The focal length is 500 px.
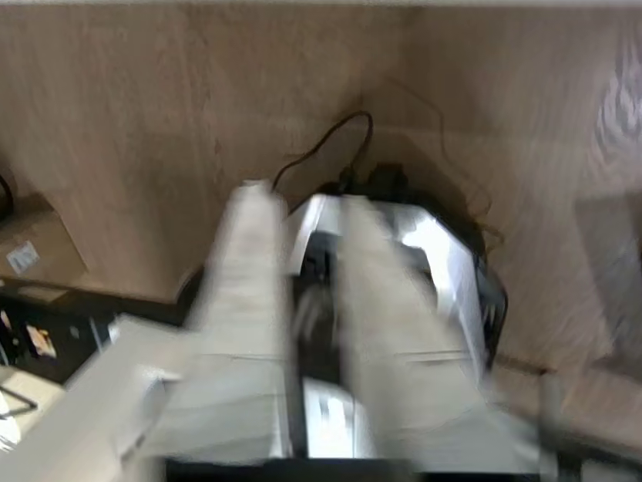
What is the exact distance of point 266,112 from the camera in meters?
1.037

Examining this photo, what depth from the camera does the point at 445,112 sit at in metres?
0.926

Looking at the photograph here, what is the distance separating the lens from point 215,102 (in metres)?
1.066

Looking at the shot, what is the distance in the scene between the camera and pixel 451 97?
91.8cm

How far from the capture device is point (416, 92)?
935mm

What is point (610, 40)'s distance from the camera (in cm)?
77.0

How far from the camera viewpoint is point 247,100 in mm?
1054

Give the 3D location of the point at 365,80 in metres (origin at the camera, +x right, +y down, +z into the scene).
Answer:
(0.080, -0.300, 0.948)

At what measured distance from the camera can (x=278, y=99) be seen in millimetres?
1031

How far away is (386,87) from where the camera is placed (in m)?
0.943
